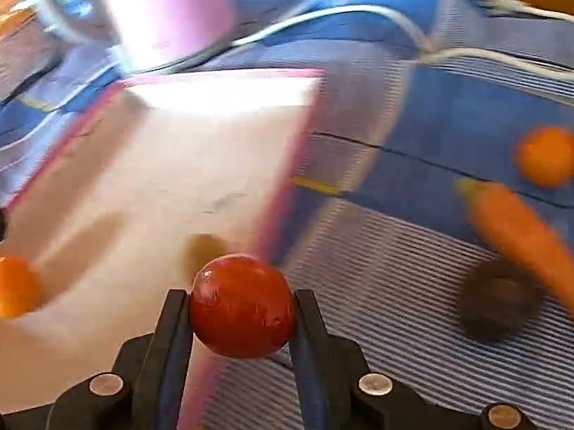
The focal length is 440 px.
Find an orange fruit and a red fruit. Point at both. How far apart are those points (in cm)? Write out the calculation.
Orange fruit: pixel (9, 286), depth ≈ 22.1 cm
Red fruit: pixel (243, 305), depth ≈ 10.5 cm
Offset in the image plane ≈ 13.6 cm
Depth offset = 22.1 − 10.5 = 11.6 cm
Straight-line distance = √(offset in the image plane² + depth offset²) = √(13.6² + 11.6²) = 17.9 cm
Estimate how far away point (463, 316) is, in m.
0.167
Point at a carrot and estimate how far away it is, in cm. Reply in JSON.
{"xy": [528, 242], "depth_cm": 17.4}
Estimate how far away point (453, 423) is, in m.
0.066
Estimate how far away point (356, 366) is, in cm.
8.3
